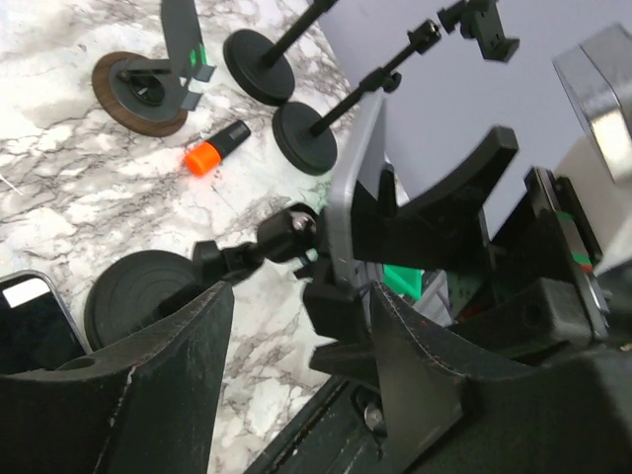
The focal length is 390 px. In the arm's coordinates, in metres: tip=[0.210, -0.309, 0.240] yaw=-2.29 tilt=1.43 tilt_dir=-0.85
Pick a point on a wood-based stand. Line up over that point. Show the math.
Wood-based stand: at (139, 89)
Where the gripper would land: (112, 371)
Gap right in the image ≈ -0.046 m (measured in the arm's xy plane; from this camera angle, the point appears right of the landing spot)
Gap up in the image ≈ 0.259 m
Image right, in the arm's axes = (cos(yaw), sin(yaw)) = (cos(-2.29), sin(-2.29)) = (-0.659, -0.752)
Image up, in the arm's axes = (-sin(yaw), cos(yaw)) = (0.752, -0.659)
Move = gap right × image right + gap up × image up = -0.046 × (-0.659, -0.752) + 0.259 × (0.752, -0.659) = (0.225, -0.136) m
New position = tip + move = (0.210, -0.309) + (0.225, -0.136) = (0.435, -0.445) m
Length of the move = √(0.225² + (-0.136)²) = 0.263 m
Lined up before moving (within 0.02 m)? 0.263 ≥ 0.02, so no
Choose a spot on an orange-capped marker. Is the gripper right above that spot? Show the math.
Orange-capped marker: at (212, 149)
Where the gripper would land: (112, 371)
Gap right in the image ≈ 0.038 m
Gap up in the image ≈ 0.231 m
Image right, in the arm's axes = (cos(yaw), sin(yaw)) = (cos(-2.29), sin(-2.29)) = (-0.659, -0.752)
Image up, in the arm's axes = (-sin(yaw), cos(yaw)) = (0.752, -0.659)
Move = gap right × image right + gap up × image up = 0.038 × (-0.659, -0.752) + 0.231 × (0.752, -0.659) = (0.149, -0.181) m
New position = tip + move = (0.210, -0.309) + (0.149, -0.181) = (0.359, -0.490) m
Length of the move = √(0.149² + (-0.181)²) = 0.234 m
Lined up (within 0.02 m)? 0.234 ≥ 0.02, so no
